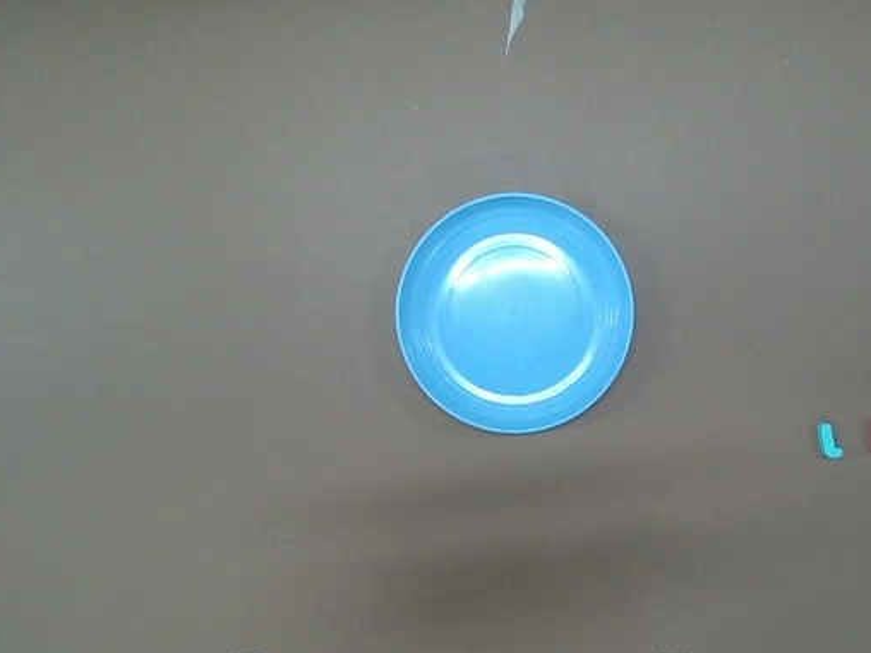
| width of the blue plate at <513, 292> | 19.6cm. |
